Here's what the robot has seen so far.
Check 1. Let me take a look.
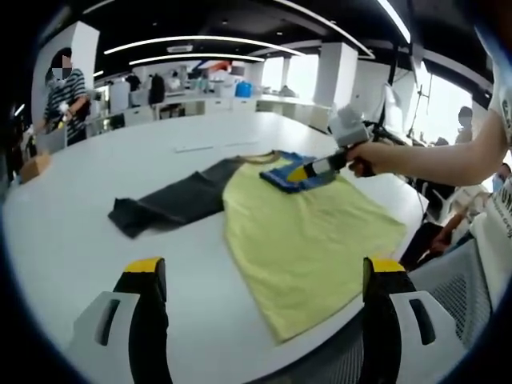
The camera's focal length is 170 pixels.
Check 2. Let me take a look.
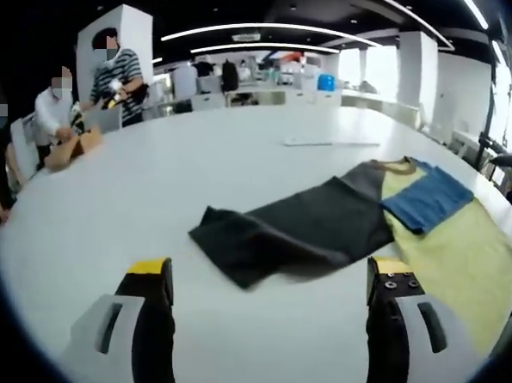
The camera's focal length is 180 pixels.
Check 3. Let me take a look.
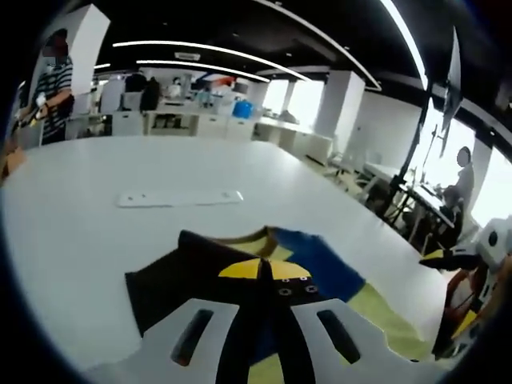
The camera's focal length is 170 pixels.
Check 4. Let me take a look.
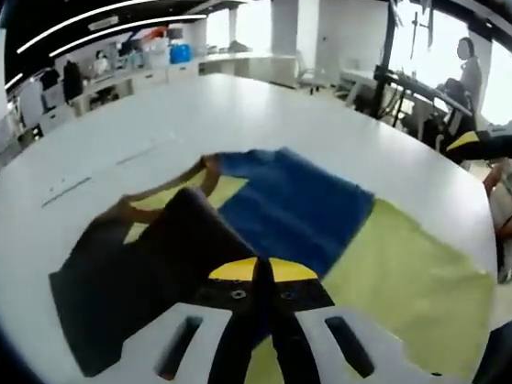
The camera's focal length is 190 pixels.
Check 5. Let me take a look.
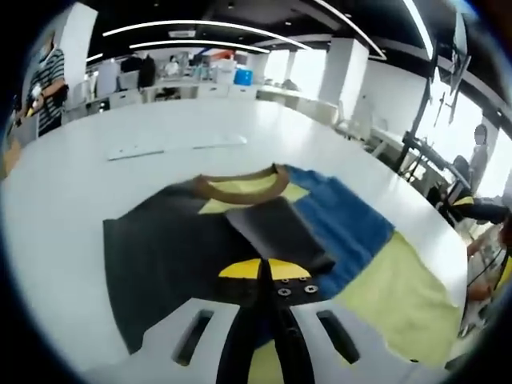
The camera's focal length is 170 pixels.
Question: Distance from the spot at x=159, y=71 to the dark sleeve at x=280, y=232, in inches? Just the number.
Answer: 219.6

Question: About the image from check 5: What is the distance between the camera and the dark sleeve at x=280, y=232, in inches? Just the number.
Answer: 6.5

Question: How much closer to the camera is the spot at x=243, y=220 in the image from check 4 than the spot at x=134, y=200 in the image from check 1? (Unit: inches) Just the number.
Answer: 2.7

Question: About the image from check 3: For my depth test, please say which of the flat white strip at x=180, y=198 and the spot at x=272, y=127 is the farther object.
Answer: spot at x=272, y=127

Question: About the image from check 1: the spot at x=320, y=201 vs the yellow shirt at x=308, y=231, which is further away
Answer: spot at x=320, y=201

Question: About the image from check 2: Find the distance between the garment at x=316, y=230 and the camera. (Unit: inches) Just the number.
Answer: 8.0

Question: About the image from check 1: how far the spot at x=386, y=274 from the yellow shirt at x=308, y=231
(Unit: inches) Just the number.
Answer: 8.1

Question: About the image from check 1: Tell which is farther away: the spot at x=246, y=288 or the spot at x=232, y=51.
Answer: spot at x=232, y=51

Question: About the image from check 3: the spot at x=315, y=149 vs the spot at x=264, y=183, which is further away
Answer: spot at x=315, y=149

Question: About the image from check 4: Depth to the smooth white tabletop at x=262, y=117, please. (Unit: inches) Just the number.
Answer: 15.1

